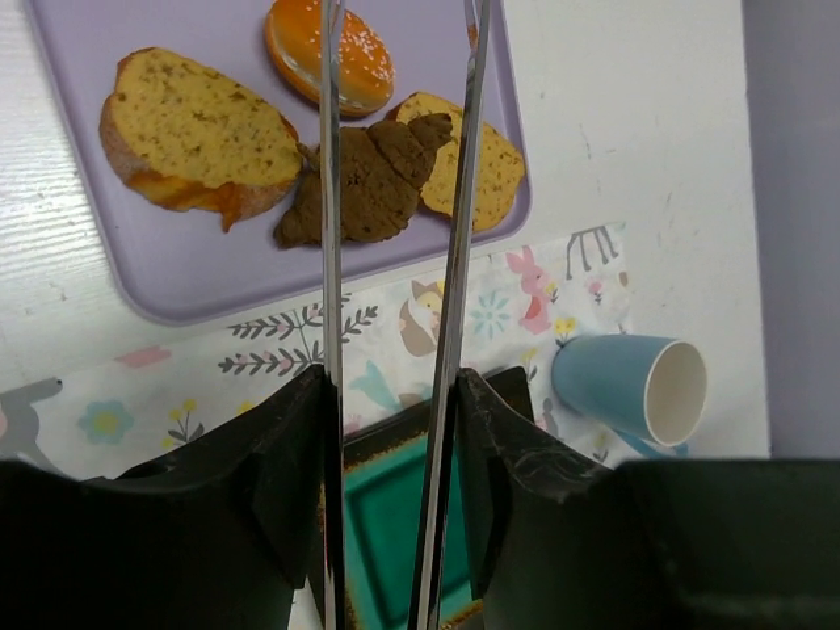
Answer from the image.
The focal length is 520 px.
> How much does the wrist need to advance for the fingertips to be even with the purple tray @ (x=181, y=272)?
Around 13.0 cm to go.
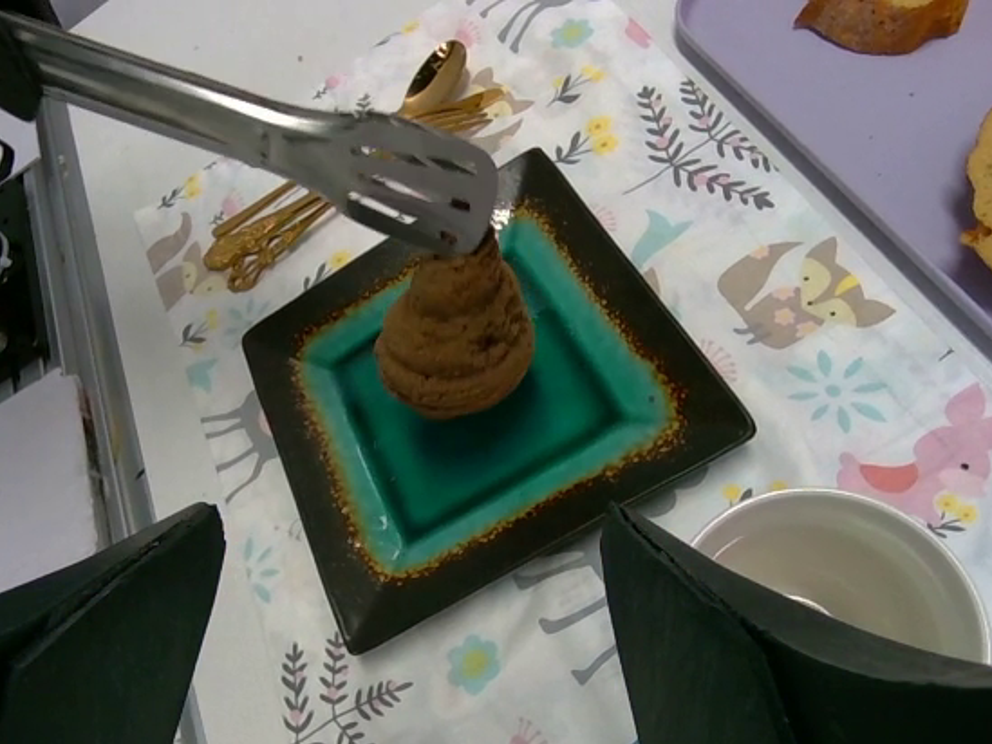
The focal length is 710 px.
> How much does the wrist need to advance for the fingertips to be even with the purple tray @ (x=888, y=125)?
Around 25.8 cm to go.
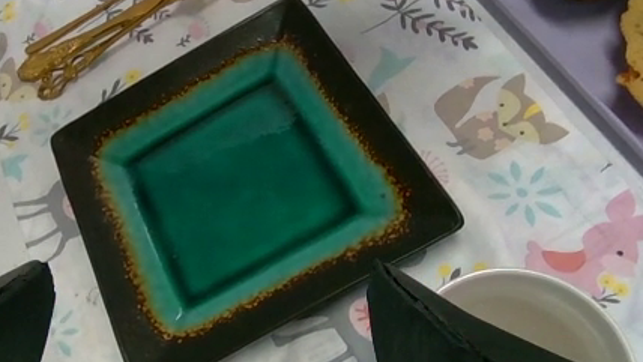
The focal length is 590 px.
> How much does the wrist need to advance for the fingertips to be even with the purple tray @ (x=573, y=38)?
Around 22.9 cm to go.
